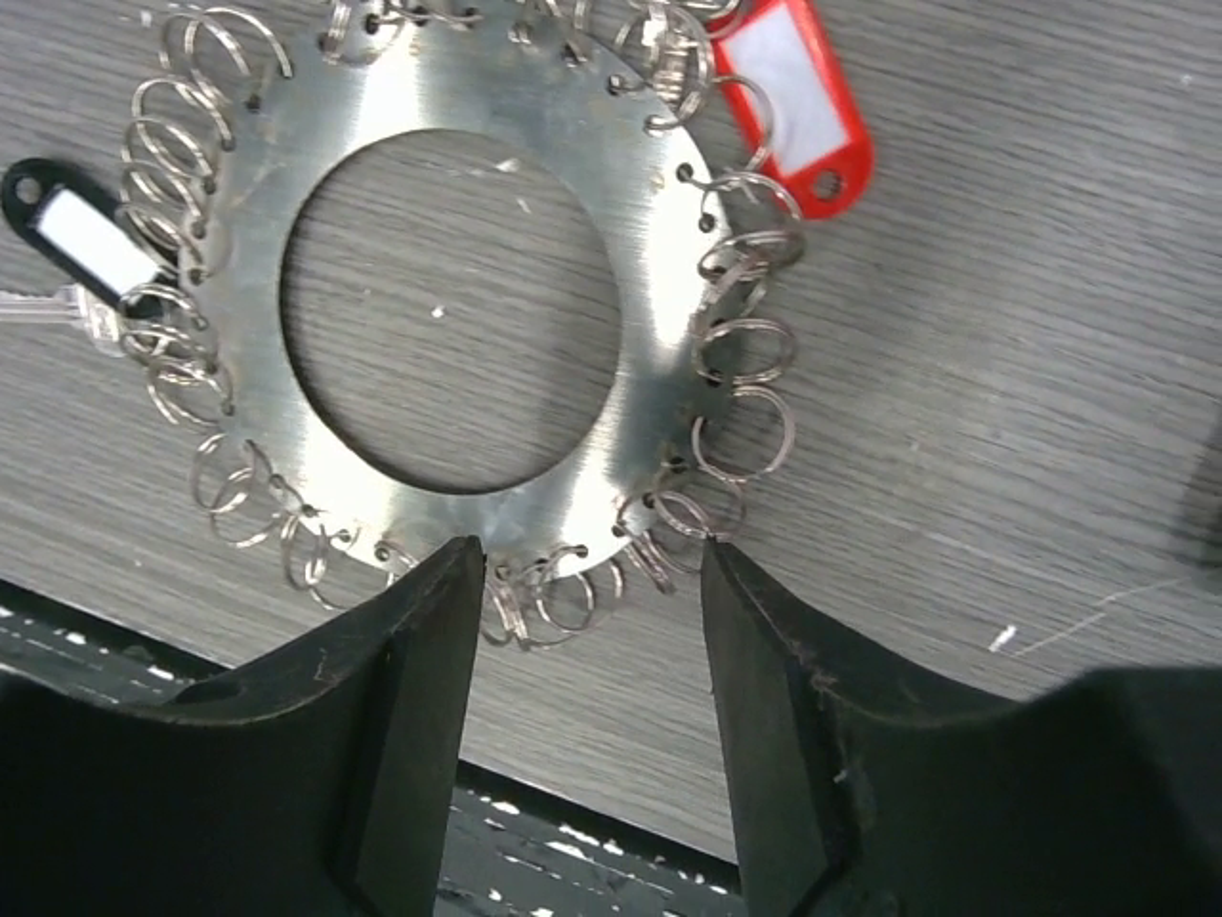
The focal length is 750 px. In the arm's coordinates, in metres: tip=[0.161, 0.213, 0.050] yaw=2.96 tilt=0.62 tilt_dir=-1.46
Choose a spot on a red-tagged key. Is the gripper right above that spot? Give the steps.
Red-tagged key: at (778, 48)
Spot straight below the gripper: (624, 496)
Gap right in the image ~ 0.031 m
Gap up in the image ~ 0.097 m
Image right, in the arm's axes = (cos(yaw), sin(yaw)) = (cos(2.96), sin(2.96)) = (-0.984, 0.181)
Image up, in the arm's axes = (-sin(yaw), cos(yaw)) = (-0.181, -0.984)
Move = gap right * image right + gap up * image up = 0.031 * (-0.984, 0.181) + 0.097 * (-0.181, -0.984) = (-0.048, -0.090) m
Goal = tip + move = (0.161, 0.213) + (-0.048, -0.090) = (0.113, 0.123) m
Length of the move = sqrt((-0.048)**2 + (-0.090)**2) = 0.102 m
Lined up (within 0.02 m)? 0.102 >= 0.02, so no
